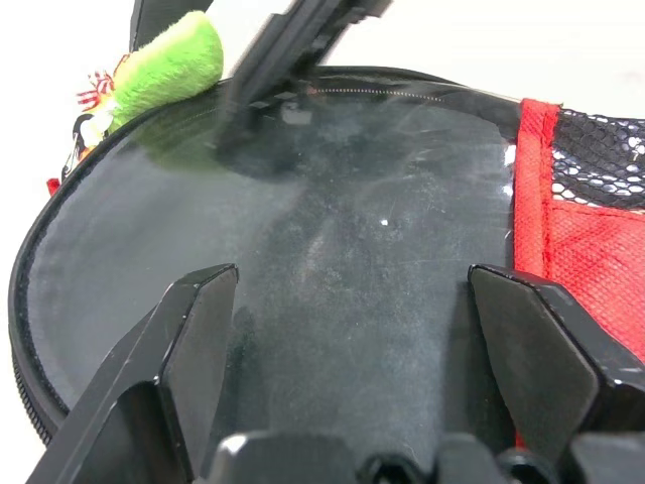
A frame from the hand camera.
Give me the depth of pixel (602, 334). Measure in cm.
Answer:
6.6 cm
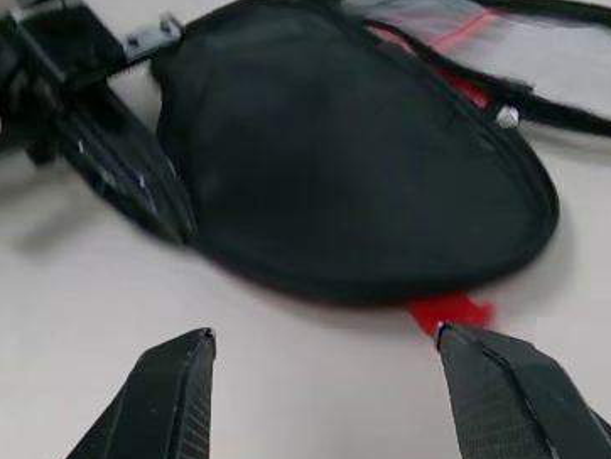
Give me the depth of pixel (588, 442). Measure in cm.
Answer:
6.8 cm
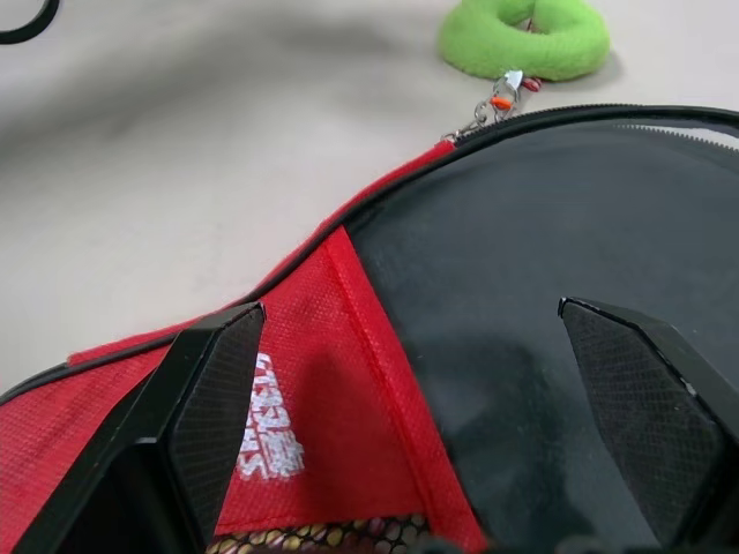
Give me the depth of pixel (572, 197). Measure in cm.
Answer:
15.7 cm
